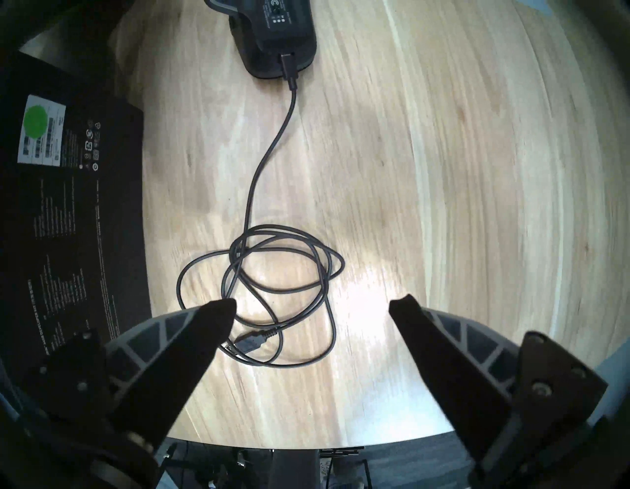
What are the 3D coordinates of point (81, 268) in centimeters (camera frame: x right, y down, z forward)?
(-15.3, 2.0, 13.4)

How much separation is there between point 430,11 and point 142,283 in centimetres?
36.7

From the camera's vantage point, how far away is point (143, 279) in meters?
0.204

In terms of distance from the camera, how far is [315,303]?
20.8 cm

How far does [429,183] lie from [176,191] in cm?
21.9

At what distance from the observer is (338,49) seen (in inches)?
7.25

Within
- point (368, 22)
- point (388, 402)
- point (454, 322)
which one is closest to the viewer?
point (454, 322)

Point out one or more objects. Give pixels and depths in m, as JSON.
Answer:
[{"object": "USB plug", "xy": [250, 341], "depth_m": 0.211}, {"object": "mouse", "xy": [272, 38], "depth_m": 0.152}]

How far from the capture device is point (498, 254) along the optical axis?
207 mm

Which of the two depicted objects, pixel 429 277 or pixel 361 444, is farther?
pixel 361 444

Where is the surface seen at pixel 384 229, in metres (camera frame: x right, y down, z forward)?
(0.062, -0.007, 0.204)

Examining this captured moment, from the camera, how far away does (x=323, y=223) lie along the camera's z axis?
8.00 inches

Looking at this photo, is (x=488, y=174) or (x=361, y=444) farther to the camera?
(x=361, y=444)

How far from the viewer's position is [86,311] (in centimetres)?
13.5

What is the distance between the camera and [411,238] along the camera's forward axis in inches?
8.06

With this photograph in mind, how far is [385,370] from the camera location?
0.222 metres

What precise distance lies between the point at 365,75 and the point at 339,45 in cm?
3.5

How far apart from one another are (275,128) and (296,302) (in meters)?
0.150
